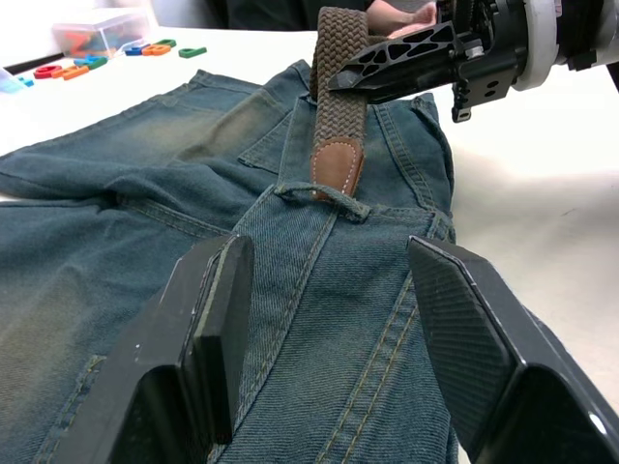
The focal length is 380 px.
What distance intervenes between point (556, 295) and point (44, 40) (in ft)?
2.530

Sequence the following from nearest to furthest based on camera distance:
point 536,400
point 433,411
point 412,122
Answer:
1. point 536,400
2. point 433,411
3. point 412,122

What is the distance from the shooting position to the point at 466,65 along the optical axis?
0.639 ft

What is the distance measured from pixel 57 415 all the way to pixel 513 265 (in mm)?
236

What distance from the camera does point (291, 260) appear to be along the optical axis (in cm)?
20.4

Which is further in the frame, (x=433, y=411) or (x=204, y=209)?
(x=204, y=209)

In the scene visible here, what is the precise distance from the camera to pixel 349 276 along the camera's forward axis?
0.636ft

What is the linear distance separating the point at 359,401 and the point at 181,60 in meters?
0.594

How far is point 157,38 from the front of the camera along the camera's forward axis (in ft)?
2.339

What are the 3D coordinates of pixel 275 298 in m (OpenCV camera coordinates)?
(-0.015, 0.034, 0.189)

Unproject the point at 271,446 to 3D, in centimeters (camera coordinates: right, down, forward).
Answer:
(-1.2, 8.0, 13.9)

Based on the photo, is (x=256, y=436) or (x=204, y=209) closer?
(x=256, y=436)

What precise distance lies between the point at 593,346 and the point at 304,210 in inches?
6.27

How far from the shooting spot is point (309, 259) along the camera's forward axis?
20.4 centimetres

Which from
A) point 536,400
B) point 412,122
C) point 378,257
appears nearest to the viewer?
point 536,400

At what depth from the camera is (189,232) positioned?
244 millimetres

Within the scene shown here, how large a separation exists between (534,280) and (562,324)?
0.095 feet

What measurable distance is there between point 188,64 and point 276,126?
30.2 centimetres

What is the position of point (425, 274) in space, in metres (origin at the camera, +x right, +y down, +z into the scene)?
(0.028, 0.010, 0.089)

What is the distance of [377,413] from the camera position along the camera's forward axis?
5.55 inches

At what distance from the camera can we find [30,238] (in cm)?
24.5

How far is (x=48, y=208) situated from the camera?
0.887 ft

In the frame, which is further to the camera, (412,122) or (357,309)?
(412,122)
